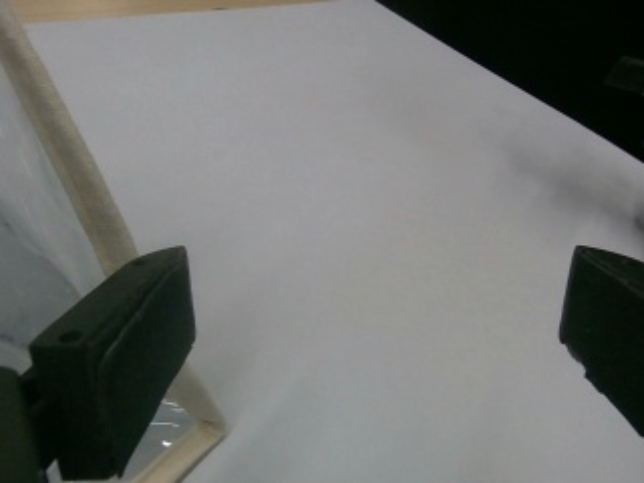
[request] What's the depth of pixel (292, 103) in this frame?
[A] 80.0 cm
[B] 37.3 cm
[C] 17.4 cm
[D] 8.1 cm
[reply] B
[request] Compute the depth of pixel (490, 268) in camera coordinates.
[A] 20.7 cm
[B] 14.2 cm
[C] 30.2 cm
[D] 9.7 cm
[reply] C
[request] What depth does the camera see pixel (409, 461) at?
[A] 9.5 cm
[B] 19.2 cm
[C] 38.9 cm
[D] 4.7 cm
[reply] B
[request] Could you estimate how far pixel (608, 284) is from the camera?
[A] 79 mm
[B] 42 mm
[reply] A
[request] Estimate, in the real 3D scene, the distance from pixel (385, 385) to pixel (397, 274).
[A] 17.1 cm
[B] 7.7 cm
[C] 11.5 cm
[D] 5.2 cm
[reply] B
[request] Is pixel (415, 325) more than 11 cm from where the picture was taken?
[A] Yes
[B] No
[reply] A
